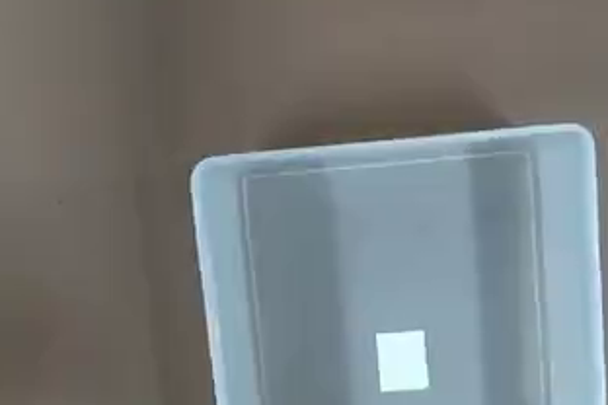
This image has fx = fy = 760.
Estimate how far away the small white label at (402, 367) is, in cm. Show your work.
Physical span ≈ 4.5 cm
Edges: (400, 331), (404, 390)
Span in pixels = √((404 - 400)² + (390 - 331)²) = 59 px
Distance from the camera = focal length · physical span / span in pixels = 760 · 4.5 / 59 = 58.0 cm
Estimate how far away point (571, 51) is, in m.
0.530
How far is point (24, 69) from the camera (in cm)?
55.4
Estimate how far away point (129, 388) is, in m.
0.580
